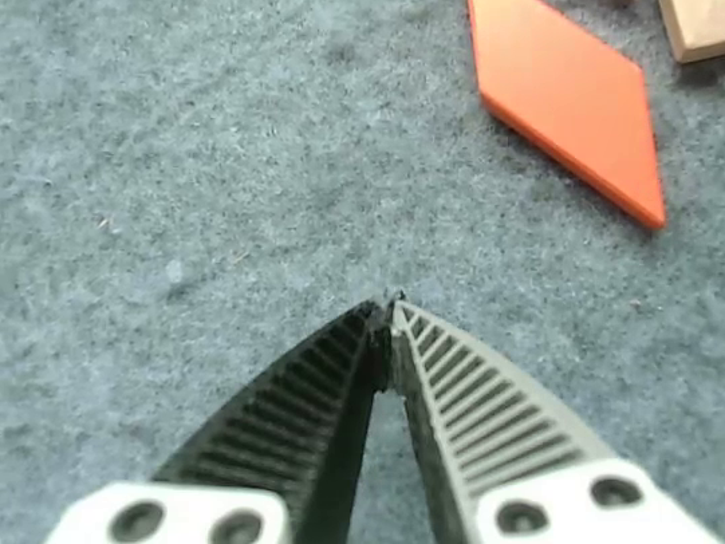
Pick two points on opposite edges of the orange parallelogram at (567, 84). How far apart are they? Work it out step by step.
Physical span: about 2.6 cm
Endpoints: (527, 140), (599, 41)
Apparent span = sqrt((599 - 527)^2 + (140 - 41)^2) = 122 px
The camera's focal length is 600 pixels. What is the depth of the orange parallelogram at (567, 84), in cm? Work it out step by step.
Depth = focal length * physical span / apparent span = 600 * 2.6 / 122 = 12.8 cm
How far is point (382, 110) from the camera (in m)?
0.147
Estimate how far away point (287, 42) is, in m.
0.153
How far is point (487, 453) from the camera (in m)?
0.086
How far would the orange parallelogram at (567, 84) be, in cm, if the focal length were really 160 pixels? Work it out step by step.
Depth = focal length * physical span / apparent span = 160 * 2.6 / 122 = 3.4 cm
